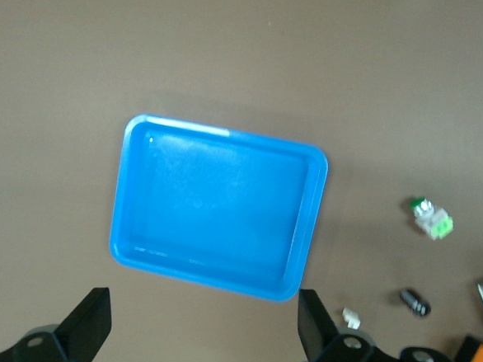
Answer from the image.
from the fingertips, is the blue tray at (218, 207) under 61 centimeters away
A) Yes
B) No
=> A
